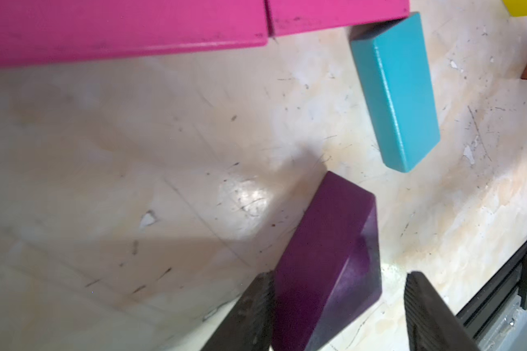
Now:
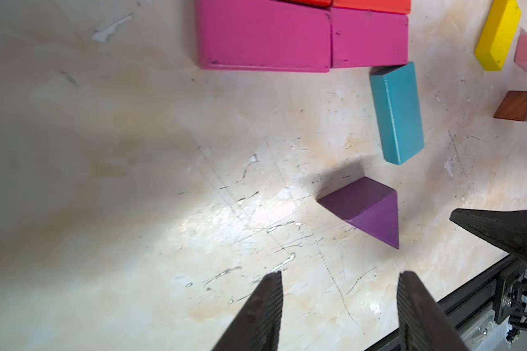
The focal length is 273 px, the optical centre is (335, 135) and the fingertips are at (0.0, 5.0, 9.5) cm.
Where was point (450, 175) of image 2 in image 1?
[471, 162]
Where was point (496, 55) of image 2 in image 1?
out of view
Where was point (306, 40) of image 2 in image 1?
out of view
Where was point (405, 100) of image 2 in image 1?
[410, 73]
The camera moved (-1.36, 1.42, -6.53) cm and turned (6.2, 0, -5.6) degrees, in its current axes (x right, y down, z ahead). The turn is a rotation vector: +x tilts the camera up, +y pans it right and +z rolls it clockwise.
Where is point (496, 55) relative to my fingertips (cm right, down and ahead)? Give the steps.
Same point in image 1: out of view, so can't triangulate
Depth ≈ 24.9 cm
Right of the camera ≈ 14.7 cm
Down from the camera ≈ -6.9 cm
From the fingertips = (right, down, depth) − fingertips = (14.7, -6.9, 24.9) − (0.0, 5.0, 9.5) = (14.7, -11.9, 15.4) cm
Is that point where the fingertips would close? no
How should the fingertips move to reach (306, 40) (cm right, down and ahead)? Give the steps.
Same point in image 1: out of view, so can't triangulate
Depth ≈ 13.3 cm
Right of the camera ≈ -1.4 cm
Down from the camera ≈ -4.4 cm
From the fingertips = (right, down, depth) − fingertips = (-1.4, -4.4, 13.3) − (0.0, 5.0, 9.5) = (-1.4, -9.4, 3.8) cm
Is that point where the fingertips would close? no
